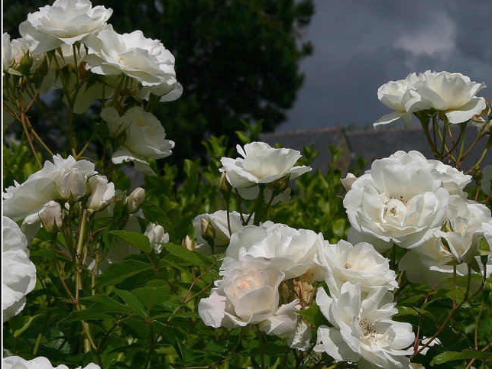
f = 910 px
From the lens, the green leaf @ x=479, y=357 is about sixty-four centimetres away.
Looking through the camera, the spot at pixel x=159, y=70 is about sixty-nine centimetres away.
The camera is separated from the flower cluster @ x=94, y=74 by seventy centimetres.
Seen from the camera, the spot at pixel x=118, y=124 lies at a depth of sixty-nine centimetres.
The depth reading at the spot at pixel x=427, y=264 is sixty-five centimetres.
